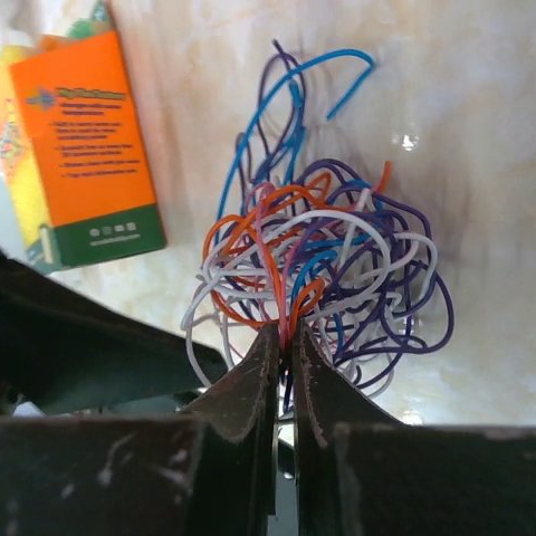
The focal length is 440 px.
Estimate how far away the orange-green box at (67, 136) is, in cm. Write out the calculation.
Actual size ≈ 11.9 cm
Opposite edges: (48, 51), (96, 261)
Size in pixels = √((96 − 48)² + (261 − 51)²) = 215 px
Depth = focal length × actual size ÷ size in pixels = 440 × 11.9 ÷ 215 = 24.4 cm
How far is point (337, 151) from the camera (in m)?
0.174
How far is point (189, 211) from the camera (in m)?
0.262
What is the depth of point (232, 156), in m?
0.221
